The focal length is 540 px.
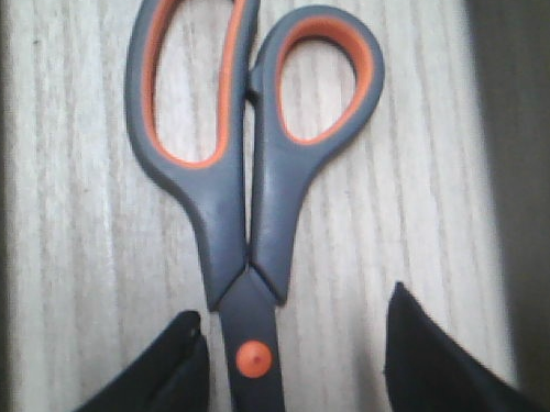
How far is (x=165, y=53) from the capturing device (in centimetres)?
16.1

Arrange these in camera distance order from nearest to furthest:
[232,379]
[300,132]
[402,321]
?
[402,321] < [232,379] < [300,132]

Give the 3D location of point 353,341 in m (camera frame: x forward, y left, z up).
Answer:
(0.165, -0.024, -0.041)

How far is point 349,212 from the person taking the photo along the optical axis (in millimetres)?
170

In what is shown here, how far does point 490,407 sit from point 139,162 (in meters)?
0.108

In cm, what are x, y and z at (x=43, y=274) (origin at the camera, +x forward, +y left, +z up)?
(14.3, 6.0, -1.8)

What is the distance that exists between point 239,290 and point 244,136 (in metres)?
0.046

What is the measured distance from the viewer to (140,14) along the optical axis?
0.153m

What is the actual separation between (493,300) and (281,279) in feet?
0.251

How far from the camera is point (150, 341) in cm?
14.9

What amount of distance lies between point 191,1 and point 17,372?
11.4cm

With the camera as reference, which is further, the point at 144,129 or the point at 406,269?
the point at 406,269

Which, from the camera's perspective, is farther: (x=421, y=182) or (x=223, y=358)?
(x=421, y=182)

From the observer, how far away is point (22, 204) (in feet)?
0.474

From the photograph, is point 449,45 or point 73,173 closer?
point 73,173

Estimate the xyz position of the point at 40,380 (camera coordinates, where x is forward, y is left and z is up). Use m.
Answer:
(0.140, 0.059, -0.044)

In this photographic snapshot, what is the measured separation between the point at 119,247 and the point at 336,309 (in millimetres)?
66

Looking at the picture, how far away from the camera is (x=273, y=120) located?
0.515 ft

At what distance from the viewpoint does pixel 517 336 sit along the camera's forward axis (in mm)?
176

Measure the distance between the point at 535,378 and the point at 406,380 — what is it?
0.312 ft

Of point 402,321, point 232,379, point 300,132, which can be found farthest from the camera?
point 300,132

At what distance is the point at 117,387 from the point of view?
84mm

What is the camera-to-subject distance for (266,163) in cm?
15.7
